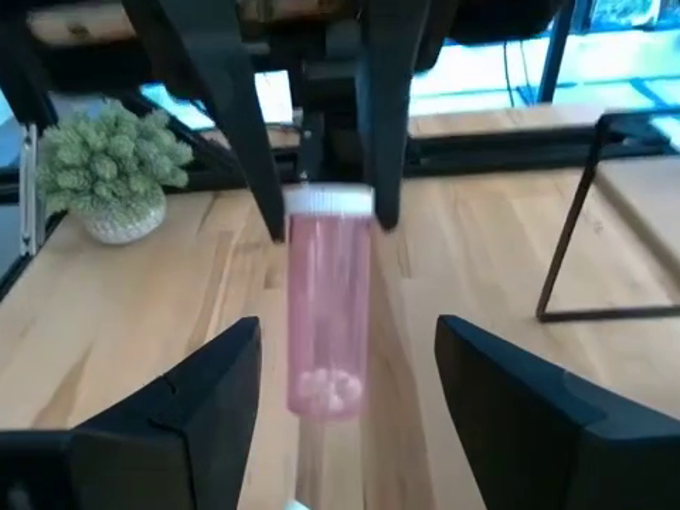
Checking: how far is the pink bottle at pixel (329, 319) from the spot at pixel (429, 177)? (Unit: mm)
472 millimetres
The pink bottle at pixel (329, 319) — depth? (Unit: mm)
131 millimetres
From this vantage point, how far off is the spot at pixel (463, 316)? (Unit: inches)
15.9 inches
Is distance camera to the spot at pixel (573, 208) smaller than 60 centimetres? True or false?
true
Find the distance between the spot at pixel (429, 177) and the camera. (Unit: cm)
57.4 centimetres
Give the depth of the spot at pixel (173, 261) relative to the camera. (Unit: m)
0.479 metres
